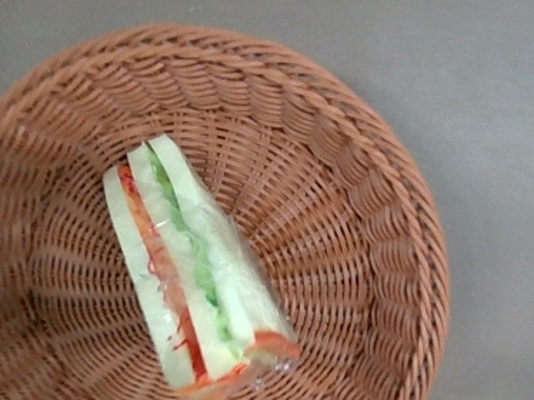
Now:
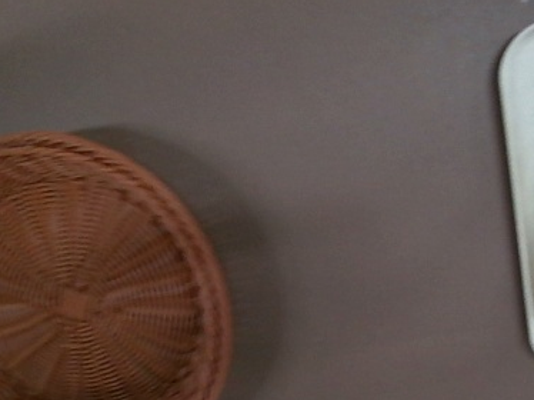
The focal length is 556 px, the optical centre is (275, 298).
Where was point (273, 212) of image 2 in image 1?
[501, 263]
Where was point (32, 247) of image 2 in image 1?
hidden
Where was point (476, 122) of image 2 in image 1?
out of view
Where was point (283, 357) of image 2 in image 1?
out of view
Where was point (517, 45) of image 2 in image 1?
out of view
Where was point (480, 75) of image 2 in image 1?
out of view
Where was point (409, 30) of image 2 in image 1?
out of view
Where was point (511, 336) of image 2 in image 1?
out of view
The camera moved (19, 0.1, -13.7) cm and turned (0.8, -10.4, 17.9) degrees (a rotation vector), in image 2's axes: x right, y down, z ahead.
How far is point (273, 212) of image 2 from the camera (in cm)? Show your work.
In image 1: (501, 263)
Lens distortion: small
Corrected for the turn = (501, 263) rotated by (-0.8, 10.4, -17.9) degrees = (604, 177)
Parallax in x = 604 − 273 = 331 px
Pixels from centre = 604 − 275 = 329 px
Depth = (focal length × move right − pixels from centre × move ahead) / parallax = (556 × 19 − 329 × (-13.7)) / 331 = (10564 − (-4507.3)) / 331 = 15071.3 / 331 = 45.5 cm
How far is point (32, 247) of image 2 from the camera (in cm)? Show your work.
In image 1: hidden, so can't triangulate
Estimated depth ≈ 48.3 cm
